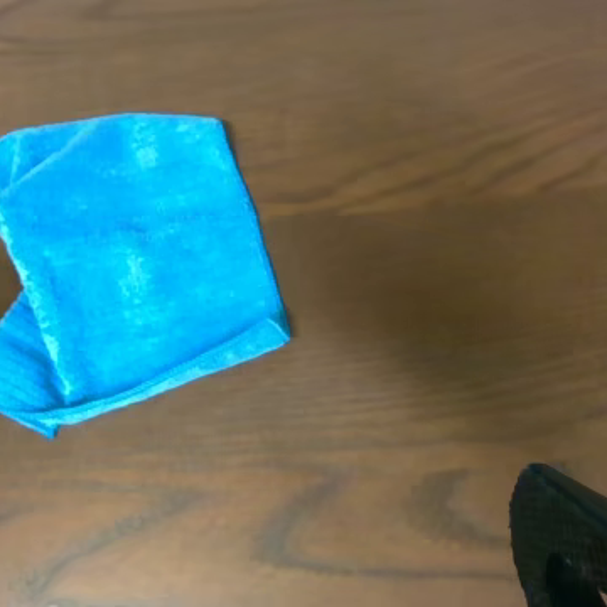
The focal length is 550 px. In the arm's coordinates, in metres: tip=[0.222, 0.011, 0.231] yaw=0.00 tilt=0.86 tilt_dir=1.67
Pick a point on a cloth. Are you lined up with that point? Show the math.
Cloth: at (145, 309)
Going straight down, the gripper lands at: (294, 534)
Error right in the image ~ -0.094 m
Error up in the image ~ 0.137 m
Image right, in the arm's axes = (cos(yaw), sin(yaw)) = (cos(0.00), sin(0.00)) = (1.000, 0.000)
Image up, in the arm's axes = (-sin(yaw), cos(yaw)) = (0.000, 1.000)
Move = error right * image right + error up * image up = -0.094 * (1.000, 0.000) + 0.137 * (0.000, 1.000) = (-0.094, 0.137) m
Target = tip + move = (0.222, 0.011) + (-0.094, 0.137) = (0.128, 0.148) m
Length of the move = sqrt((-0.094)**2 + 0.137**2) = 0.166 m
Lined up (within 0.02 m)? 0.166 >= 0.02, so no
